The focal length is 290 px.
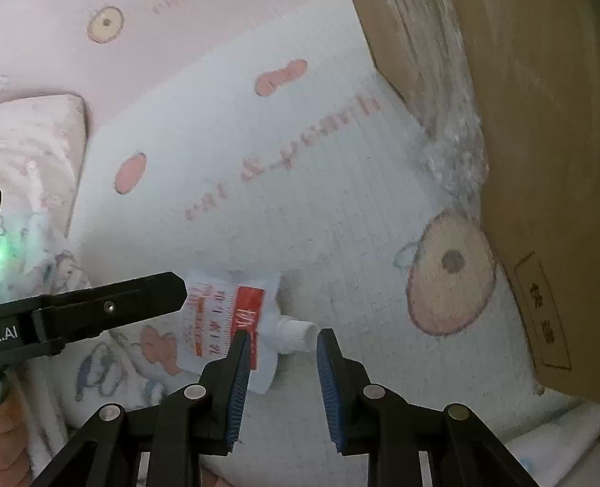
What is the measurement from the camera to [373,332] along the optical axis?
15.1 centimetres

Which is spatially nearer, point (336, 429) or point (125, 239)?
point (336, 429)

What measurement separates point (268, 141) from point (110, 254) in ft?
0.64

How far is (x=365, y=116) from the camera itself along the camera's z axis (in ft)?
0.65

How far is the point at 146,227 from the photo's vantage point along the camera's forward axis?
23.9 cm

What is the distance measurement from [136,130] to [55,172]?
0.575ft

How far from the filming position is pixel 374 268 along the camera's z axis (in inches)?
6.38

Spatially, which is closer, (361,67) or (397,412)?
(397,412)

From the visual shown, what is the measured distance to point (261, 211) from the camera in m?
0.20

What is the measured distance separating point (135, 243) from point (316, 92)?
0.21 m

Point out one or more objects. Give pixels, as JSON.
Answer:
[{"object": "tube", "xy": [229, 320]}, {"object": "pink pillow", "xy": [33, 151]}]

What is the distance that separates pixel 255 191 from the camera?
208 millimetres

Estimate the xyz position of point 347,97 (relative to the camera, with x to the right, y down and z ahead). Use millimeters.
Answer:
(40, -118, 209)

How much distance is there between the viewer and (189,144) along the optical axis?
10.01 inches

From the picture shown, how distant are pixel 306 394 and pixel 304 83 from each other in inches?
9.70

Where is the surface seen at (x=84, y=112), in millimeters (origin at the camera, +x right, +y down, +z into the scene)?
(-356, -229, 343)

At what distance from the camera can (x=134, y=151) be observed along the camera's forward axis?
0.29 meters
